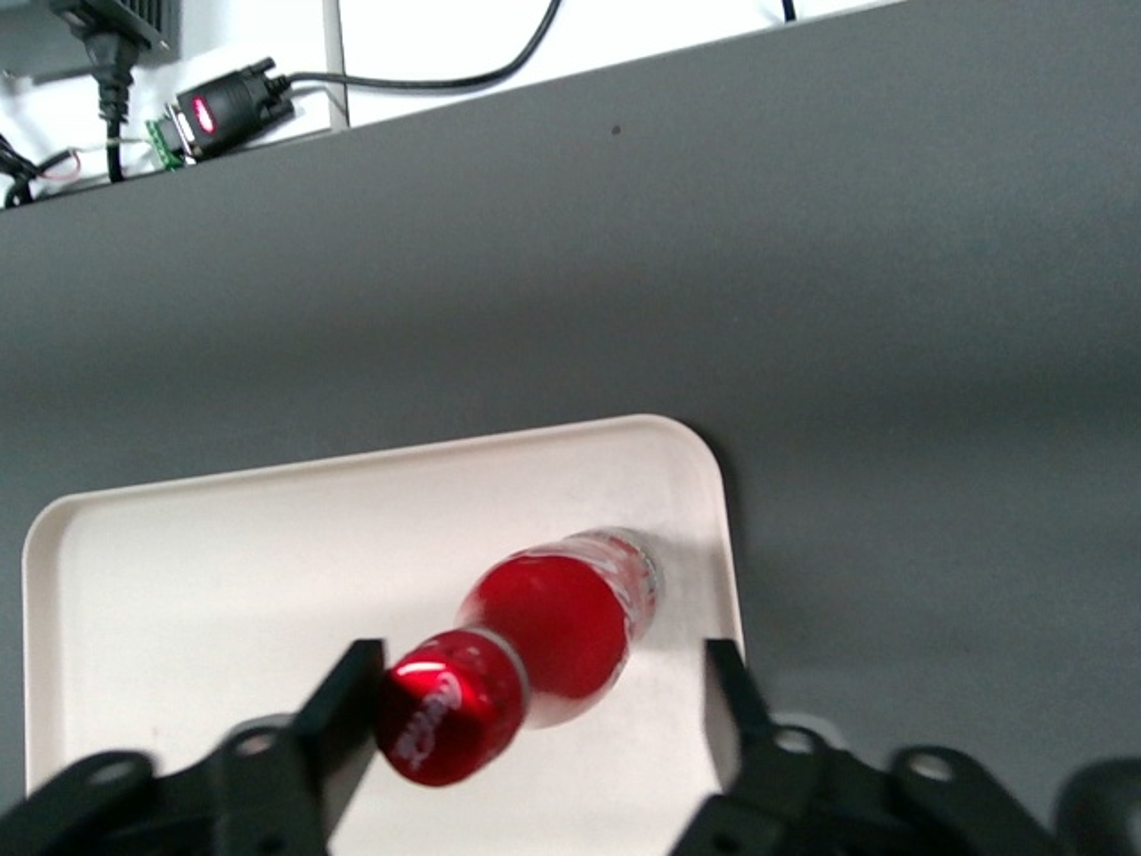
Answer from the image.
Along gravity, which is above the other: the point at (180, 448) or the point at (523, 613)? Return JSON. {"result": "point at (523, 613)"}
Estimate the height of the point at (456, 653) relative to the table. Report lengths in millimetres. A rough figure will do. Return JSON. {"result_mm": 178}
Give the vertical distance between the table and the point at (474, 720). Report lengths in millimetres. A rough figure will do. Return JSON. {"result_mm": 184}
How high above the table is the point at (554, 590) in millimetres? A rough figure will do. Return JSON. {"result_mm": 130}
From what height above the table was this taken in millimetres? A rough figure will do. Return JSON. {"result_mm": 312}
